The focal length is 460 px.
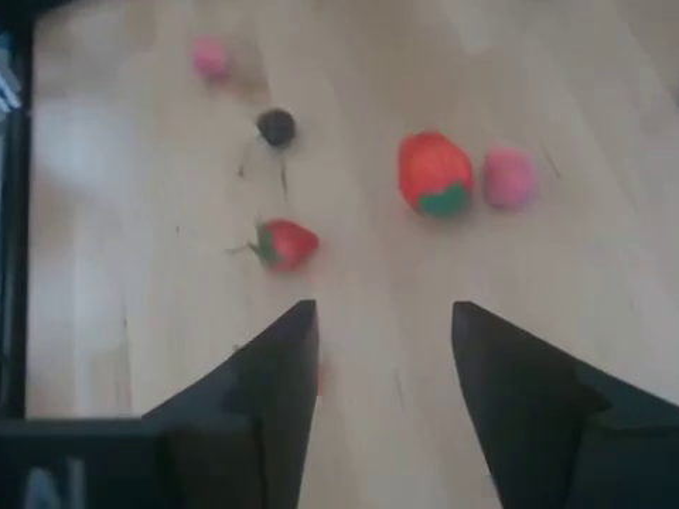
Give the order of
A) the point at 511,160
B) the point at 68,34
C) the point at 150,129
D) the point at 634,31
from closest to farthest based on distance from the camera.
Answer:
the point at 511,160 < the point at 634,31 < the point at 150,129 < the point at 68,34

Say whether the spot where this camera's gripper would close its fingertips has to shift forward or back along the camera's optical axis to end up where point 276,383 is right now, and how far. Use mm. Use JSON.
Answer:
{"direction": "back", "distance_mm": 41}

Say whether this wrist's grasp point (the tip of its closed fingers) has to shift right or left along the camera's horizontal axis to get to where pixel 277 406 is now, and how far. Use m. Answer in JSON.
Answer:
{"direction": "left", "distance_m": 0.021}

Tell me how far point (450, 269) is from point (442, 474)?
0.107 meters

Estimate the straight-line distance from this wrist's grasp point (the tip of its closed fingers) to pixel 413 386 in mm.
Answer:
151

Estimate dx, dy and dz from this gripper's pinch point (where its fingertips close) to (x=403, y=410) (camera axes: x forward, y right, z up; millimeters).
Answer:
(136, 23, -65)

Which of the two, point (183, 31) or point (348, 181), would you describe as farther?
point (183, 31)

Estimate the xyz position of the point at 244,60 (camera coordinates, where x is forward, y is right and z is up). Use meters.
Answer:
(0.354, -0.074, 0.150)

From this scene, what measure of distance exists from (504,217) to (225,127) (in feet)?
0.682

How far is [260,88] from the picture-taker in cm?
34.1

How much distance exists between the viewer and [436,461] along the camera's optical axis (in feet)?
0.764

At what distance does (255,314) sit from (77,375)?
0.138 metres

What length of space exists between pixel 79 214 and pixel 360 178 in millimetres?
226

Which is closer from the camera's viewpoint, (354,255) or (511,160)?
(511,160)

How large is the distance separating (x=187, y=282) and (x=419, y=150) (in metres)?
0.175

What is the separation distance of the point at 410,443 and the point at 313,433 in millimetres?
54

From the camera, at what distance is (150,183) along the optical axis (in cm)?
34.6

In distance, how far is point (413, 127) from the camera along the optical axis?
0.964 feet

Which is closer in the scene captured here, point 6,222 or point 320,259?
point 320,259

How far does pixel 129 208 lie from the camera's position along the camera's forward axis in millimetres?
344

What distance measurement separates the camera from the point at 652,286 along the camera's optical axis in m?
0.227

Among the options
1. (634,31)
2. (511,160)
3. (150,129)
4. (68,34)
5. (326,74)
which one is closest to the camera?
(511,160)

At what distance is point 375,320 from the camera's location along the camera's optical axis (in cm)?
26.4

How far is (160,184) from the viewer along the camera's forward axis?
34.3 cm

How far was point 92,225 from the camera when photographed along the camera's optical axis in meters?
0.351

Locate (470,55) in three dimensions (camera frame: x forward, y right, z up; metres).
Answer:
(0.297, 0.085, 0.129)

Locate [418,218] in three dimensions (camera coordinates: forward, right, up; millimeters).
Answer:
(275, 47, 22)
